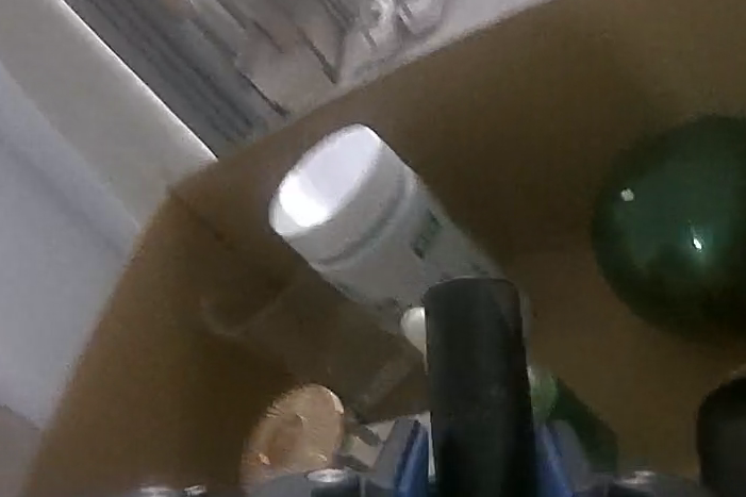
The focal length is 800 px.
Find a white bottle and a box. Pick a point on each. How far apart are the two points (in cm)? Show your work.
White bottle: pixel (353, 208), depth ≈ 27.7 cm
Box: pixel (513, 116), depth ≈ 31.1 cm
Difference across the image ≈ 6.9 cm
Depth difference = 31.1 − 27.7 = 3.4 cm
Total distance = √(difference across the image² + depth difference²) = √(6.9² + 3.4²) = 7.7 cm
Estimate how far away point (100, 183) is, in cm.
107.3
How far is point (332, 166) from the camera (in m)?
0.29
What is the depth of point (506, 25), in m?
0.28
